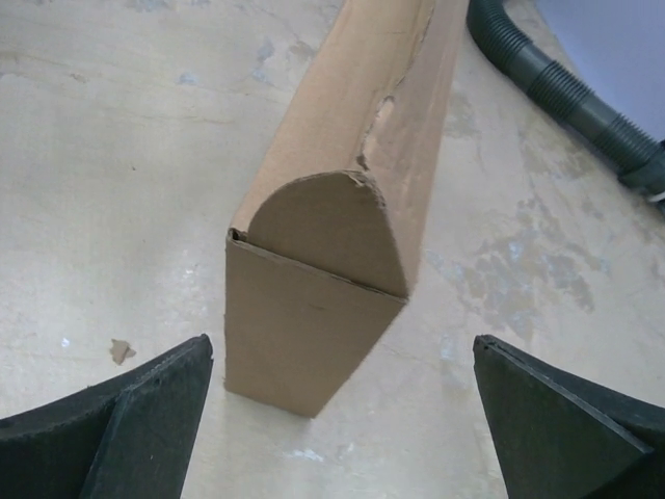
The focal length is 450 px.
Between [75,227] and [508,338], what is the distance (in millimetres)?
339

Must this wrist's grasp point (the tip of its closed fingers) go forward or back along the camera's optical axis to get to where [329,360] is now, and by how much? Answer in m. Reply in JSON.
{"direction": "forward", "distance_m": 0.049}

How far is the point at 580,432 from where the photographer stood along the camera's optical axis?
0.264ft

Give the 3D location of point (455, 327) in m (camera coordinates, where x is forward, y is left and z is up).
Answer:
(0.357, -0.099, -0.063)

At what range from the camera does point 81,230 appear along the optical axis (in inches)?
12.55

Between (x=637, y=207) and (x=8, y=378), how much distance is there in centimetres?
60.1

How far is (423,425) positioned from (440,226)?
0.581 ft

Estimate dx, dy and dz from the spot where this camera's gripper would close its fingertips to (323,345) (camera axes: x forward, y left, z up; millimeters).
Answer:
(37, 7, -11)

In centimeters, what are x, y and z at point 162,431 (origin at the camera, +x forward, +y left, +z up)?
(10.8, 4.0, -4.3)

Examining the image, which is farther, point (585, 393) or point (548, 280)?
point (548, 280)

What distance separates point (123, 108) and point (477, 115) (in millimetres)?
362

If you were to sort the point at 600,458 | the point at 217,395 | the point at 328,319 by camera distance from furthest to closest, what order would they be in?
the point at 217,395, the point at 328,319, the point at 600,458

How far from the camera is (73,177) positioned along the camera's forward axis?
1.109 feet

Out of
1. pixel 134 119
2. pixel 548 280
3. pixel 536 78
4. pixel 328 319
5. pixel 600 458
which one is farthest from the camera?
pixel 536 78

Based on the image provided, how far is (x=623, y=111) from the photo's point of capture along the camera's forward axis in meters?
0.59

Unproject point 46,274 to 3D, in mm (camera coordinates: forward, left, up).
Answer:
(298, 186, -17)

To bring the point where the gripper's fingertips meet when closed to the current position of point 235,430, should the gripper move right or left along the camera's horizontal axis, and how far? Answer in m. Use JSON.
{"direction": "left", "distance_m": 0.064}

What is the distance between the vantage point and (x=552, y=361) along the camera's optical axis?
36.4cm

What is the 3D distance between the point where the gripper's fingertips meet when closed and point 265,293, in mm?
33

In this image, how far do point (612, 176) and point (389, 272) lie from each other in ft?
1.66

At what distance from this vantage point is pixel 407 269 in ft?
0.44

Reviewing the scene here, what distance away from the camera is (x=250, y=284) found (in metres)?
0.16

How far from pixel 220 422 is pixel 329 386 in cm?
9.3

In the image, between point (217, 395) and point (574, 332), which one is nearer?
point (217, 395)

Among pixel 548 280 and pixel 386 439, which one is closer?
pixel 386 439

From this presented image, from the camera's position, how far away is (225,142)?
391 mm

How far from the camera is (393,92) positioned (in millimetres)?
114
